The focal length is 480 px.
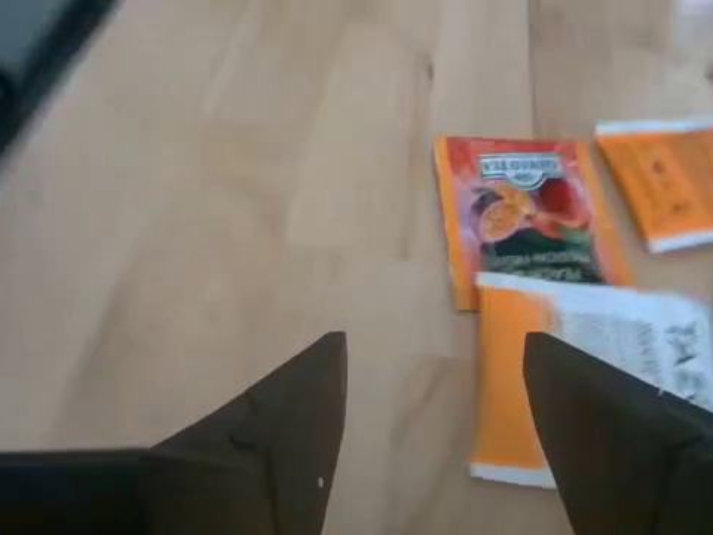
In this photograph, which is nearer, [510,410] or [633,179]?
[510,410]

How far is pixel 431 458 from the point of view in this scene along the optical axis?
13.1cm

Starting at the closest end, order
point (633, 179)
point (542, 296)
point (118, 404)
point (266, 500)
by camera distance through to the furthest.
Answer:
point (266, 500), point (118, 404), point (542, 296), point (633, 179)

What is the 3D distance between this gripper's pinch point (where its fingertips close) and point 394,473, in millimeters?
43

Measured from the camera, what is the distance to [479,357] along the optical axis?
14.6 centimetres

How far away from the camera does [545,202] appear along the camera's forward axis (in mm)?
173

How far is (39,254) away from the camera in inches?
6.23

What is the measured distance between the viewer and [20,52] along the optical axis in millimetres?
204

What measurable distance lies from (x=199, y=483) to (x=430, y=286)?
0.404 feet

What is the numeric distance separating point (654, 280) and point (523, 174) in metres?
0.061

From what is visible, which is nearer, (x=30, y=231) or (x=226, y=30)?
(x=30, y=231)

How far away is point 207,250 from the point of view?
0.162 metres

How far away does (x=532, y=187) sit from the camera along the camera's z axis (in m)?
0.177

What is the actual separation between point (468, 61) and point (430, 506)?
187 mm

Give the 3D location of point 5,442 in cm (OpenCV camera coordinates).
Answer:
(-8.9, 4.5, 12.9)

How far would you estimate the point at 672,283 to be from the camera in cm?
16.2

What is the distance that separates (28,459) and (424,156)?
16.9 cm

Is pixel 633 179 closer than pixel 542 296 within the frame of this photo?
No

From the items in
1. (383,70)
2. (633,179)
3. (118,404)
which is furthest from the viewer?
(383,70)

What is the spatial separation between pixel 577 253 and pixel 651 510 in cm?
11.6

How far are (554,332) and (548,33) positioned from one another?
6.57 inches

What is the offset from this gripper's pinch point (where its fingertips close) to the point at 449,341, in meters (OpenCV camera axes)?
(0.010, 0.004, 0.040)

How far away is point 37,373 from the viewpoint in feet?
0.456

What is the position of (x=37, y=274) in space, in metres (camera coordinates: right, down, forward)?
(-0.097, 0.002, 0.154)

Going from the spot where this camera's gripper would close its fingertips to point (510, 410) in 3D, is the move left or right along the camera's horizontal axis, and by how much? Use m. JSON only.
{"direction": "right", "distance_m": 0.025}

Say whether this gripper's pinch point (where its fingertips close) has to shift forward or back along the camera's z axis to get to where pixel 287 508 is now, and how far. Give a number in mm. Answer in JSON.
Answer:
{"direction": "back", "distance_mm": 43}

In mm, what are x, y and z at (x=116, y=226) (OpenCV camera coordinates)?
(-78, -13, 165)
